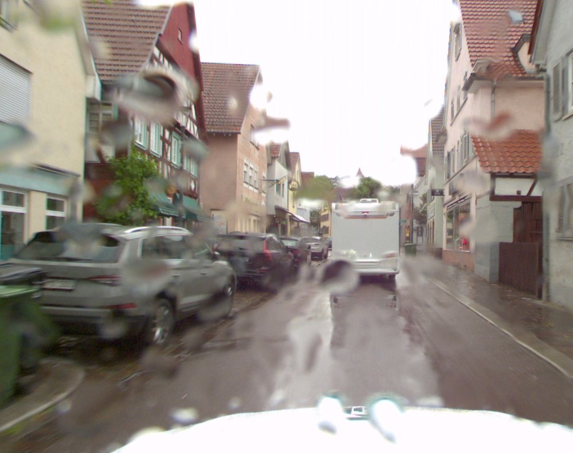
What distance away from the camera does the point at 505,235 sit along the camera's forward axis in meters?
14.1

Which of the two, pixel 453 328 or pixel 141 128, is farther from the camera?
pixel 141 128

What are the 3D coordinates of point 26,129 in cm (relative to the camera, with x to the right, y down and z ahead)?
(-600, -225, 1194)

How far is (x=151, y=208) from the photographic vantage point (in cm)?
1568

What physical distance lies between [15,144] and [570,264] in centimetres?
1233

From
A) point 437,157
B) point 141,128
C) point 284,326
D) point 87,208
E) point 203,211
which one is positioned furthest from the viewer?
point 437,157

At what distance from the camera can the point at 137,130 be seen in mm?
16641

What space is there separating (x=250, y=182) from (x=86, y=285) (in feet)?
87.3

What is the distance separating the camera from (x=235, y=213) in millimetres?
27974

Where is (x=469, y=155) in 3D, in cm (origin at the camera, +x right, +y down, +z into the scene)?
(802, -306, 1899)

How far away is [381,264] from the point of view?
14.3 metres

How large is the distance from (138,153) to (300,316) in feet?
32.9

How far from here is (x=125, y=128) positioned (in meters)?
15.4

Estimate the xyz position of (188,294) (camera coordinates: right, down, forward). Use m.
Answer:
(-1.45, 1.04, 7.38)

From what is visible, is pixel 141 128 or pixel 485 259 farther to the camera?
pixel 141 128

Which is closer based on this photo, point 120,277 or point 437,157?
point 120,277

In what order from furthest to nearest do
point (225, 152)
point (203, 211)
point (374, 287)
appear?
point (225, 152), point (203, 211), point (374, 287)

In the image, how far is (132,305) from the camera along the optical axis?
5.94 m

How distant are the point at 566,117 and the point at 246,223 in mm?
23840

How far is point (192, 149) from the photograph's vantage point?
76.4ft

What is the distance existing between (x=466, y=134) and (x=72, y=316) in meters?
17.7

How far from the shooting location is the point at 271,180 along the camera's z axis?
34.5 m

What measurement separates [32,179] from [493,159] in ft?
43.7
